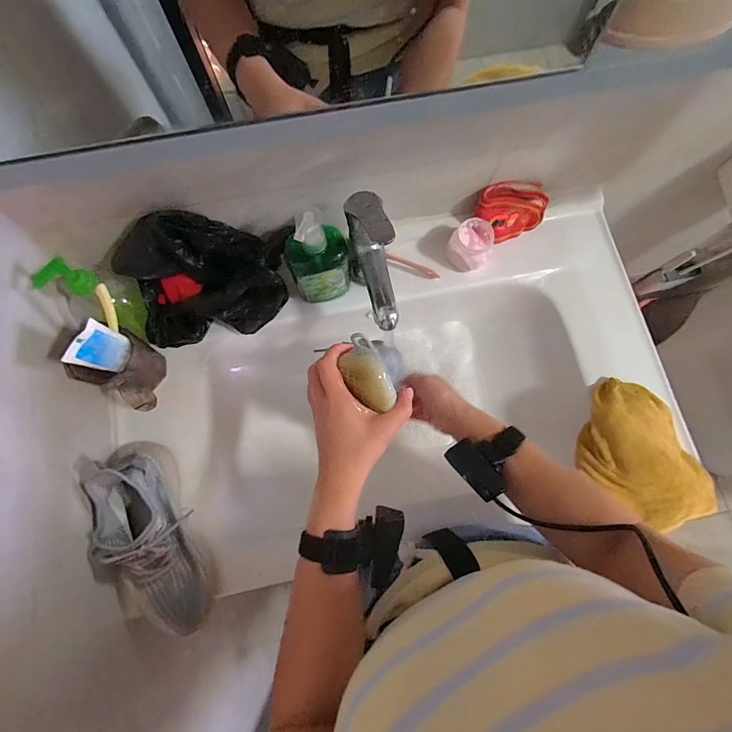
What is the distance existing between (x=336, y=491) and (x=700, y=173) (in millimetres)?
1045

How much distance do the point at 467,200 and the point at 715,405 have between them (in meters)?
1.15

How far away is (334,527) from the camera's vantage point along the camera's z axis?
334mm

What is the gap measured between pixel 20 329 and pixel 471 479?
52.7 cm

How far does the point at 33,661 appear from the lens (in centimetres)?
34.4

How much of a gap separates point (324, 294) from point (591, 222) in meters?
0.44

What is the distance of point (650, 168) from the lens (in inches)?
23.44

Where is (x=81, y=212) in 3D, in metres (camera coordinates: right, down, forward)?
(-0.351, -0.189, 0.453)

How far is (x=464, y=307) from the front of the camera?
24.97 inches

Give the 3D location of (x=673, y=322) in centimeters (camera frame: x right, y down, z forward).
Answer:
(93.6, -13.1, 111.7)

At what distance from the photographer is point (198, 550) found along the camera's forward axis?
0.48 meters

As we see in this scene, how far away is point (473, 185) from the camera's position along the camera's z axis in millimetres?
540

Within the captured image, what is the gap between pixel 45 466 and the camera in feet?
1.30

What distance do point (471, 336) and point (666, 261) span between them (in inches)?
31.18

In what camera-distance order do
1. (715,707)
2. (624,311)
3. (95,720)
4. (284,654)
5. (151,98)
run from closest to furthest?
(715,707) → (284,654) → (95,720) → (624,311) → (151,98)

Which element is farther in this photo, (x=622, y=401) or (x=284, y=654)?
(x=622, y=401)

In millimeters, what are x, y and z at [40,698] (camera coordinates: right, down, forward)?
(-307, 314, 346)

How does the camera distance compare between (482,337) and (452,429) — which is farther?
(482,337)

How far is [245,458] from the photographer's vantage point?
574 mm

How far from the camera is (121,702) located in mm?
449

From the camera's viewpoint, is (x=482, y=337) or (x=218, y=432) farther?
(x=482, y=337)

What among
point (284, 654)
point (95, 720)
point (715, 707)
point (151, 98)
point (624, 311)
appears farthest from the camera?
point (151, 98)

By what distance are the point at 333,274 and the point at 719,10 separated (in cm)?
39.0
